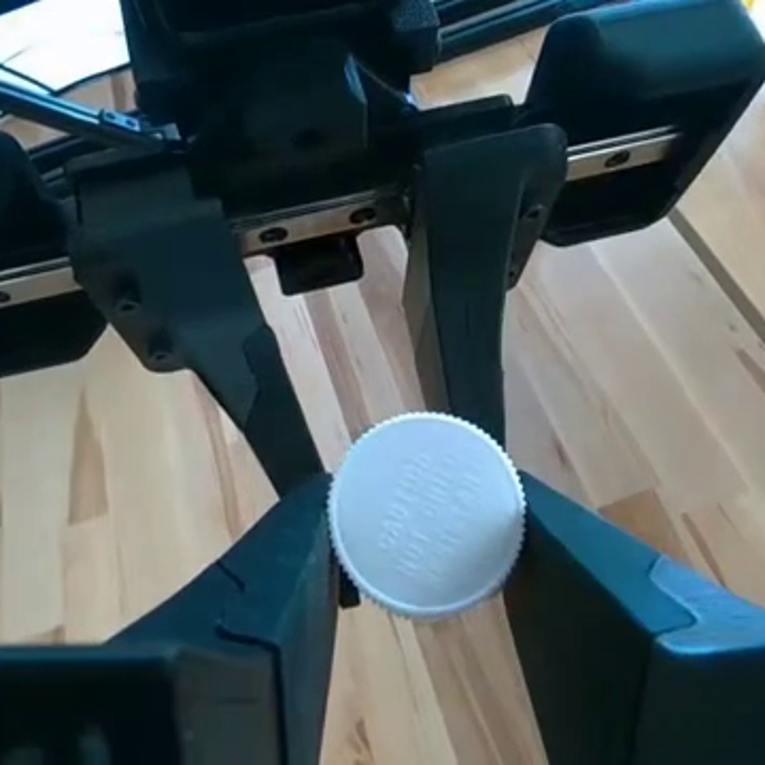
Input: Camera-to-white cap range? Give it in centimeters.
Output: 8.8
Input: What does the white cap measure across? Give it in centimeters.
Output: 2.5
